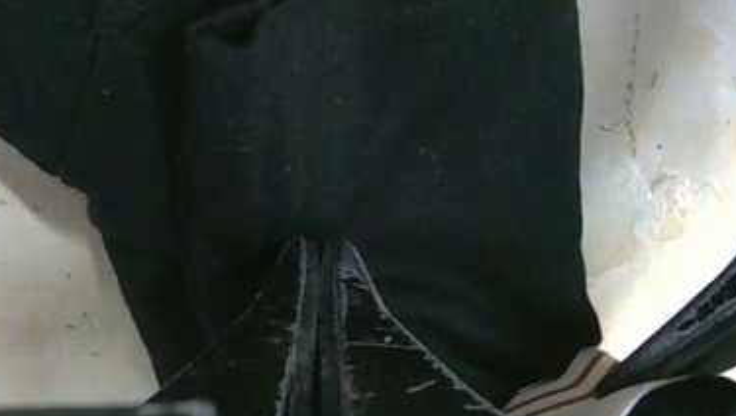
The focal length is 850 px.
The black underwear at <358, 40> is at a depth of 141 millimeters.
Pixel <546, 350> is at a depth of 178 millimeters.
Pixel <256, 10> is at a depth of 129 millimeters.
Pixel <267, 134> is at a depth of 133 millimeters.
